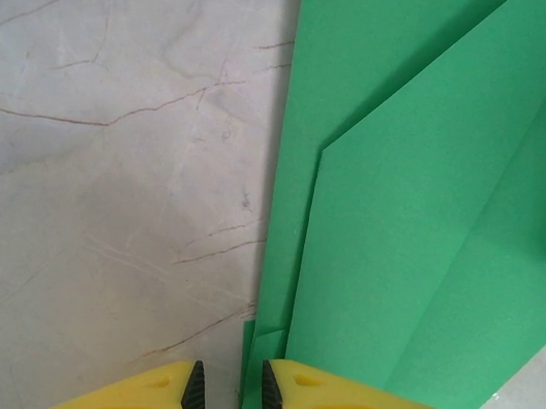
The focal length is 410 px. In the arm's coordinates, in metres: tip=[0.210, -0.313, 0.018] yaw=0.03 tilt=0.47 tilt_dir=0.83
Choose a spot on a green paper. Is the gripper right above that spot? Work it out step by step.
Green paper: at (422, 189)
Going straight down, the gripper lands at: (228, 374)
Gap right in the image ≈ 0.044 m
Gap up in the image ≈ 0.043 m
Image right, in the arm's axes = (cos(yaw), sin(yaw)) = (cos(0.03), sin(0.03)) = (1.000, 0.030)
Image up, in the arm's axes = (-sin(yaw), cos(yaw)) = (-0.030, 1.000)
Move = gap right × image right + gap up × image up = 0.044 × (1.000, 0.030) + 0.043 × (-0.030, 1.000) = (0.043, 0.044) m
New position = tip + move = (0.210, -0.313) + (0.043, 0.044) = (0.253, -0.269) m
Distance to move = √(0.043² + 0.044²) = 0.062 m
Lined up (within 0.02 m)? 0.062 ≥ 0.02, so no
